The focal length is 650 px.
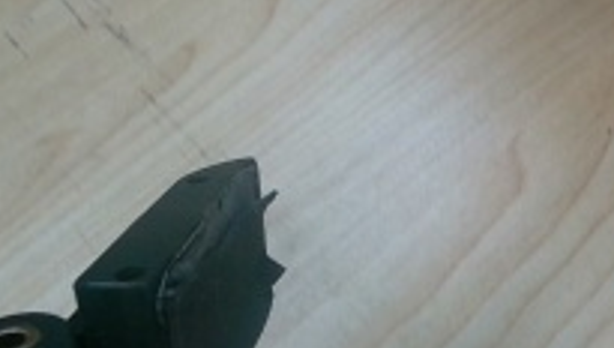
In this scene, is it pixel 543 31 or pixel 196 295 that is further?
pixel 543 31

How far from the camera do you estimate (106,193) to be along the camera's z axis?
20.0 cm

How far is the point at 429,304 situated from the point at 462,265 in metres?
0.014

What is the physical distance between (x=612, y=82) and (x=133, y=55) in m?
0.153

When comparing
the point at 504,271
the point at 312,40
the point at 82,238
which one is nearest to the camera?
the point at 504,271

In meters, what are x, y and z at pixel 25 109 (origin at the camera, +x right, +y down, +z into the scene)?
(-0.084, -0.019, 0.218)

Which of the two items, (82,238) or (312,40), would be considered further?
(312,40)

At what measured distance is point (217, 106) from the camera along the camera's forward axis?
0.687ft

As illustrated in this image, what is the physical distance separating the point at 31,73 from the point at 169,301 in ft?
0.561

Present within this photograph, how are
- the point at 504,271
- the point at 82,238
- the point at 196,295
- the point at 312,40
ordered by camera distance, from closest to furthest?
1. the point at 196,295
2. the point at 504,271
3. the point at 82,238
4. the point at 312,40

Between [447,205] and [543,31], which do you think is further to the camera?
[543,31]

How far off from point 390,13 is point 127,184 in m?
0.099

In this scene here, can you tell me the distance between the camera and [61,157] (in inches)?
8.19

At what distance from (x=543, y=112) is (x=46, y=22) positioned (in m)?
0.164

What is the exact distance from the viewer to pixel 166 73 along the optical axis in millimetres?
218

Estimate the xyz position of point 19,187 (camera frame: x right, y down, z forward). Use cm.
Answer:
(-8.1, 0.4, 20.5)

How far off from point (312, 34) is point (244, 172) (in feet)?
0.411

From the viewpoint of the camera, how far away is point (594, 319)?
160 mm

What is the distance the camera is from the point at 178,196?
3.83 inches

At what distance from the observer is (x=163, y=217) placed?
9.1cm

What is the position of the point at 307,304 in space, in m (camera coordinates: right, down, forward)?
(0.001, 0.035, 0.175)

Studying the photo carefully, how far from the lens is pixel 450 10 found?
216 millimetres

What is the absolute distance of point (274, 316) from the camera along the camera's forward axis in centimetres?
17.4
